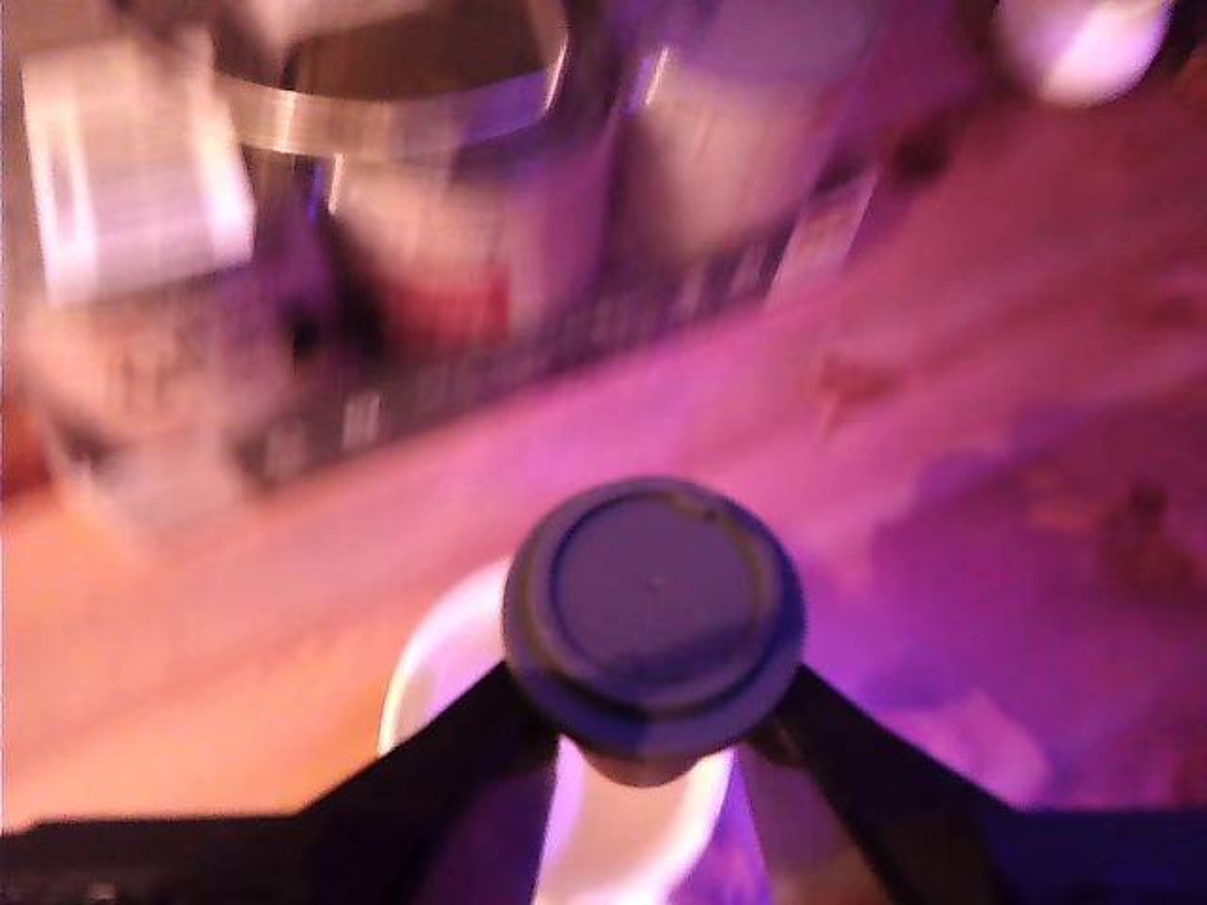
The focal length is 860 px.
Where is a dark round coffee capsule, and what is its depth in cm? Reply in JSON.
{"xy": [653, 613], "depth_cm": 9.0}
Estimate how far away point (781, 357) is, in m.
0.36
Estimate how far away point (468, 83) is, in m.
0.25
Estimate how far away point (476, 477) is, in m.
0.33
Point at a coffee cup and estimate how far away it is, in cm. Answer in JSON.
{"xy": [423, 689], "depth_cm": 20.5}
